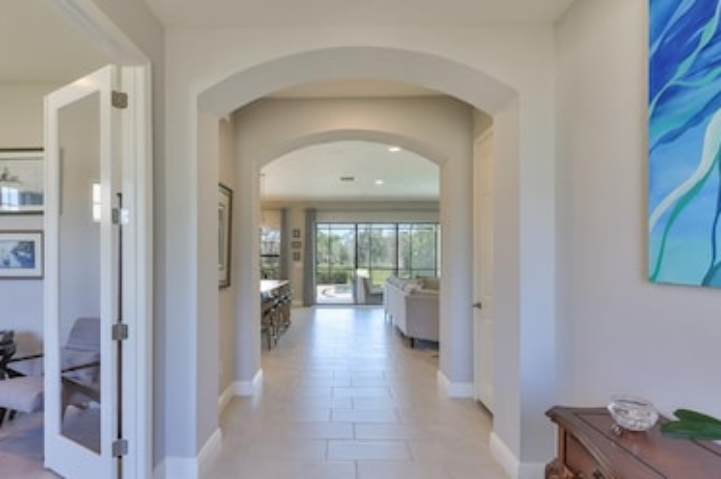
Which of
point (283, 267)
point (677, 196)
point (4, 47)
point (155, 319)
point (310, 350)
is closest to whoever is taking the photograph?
point (677, 196)

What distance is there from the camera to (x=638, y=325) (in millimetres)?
2003

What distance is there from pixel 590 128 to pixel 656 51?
1.61ft

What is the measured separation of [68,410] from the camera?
2.45m

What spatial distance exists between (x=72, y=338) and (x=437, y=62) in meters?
2.74

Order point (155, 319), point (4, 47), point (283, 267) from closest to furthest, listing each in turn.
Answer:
point (155, 319), point (4, 47), point (283, 267)

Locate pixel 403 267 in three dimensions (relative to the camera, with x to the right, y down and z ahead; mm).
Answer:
(1072, 875, 12706)

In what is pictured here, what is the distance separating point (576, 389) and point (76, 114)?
10.4 ft

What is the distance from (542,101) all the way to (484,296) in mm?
1765

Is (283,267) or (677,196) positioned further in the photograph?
(283,267)

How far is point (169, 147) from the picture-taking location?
99.7 inches

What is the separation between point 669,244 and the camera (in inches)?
70.9

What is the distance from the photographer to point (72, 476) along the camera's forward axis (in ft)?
7.61

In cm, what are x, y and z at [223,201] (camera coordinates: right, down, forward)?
(-130, -33, 400)

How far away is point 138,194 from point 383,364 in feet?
13.5

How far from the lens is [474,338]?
4.34 meters

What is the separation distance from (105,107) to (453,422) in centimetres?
331

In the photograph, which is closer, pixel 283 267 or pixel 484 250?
pixel 484 250

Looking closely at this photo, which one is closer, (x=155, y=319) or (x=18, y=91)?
(x=155, y=319)

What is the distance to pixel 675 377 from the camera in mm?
1786

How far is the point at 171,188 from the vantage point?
2517 mm

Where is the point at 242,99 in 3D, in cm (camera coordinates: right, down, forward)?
(-81, -91, 294)

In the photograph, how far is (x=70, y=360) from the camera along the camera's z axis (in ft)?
8.04
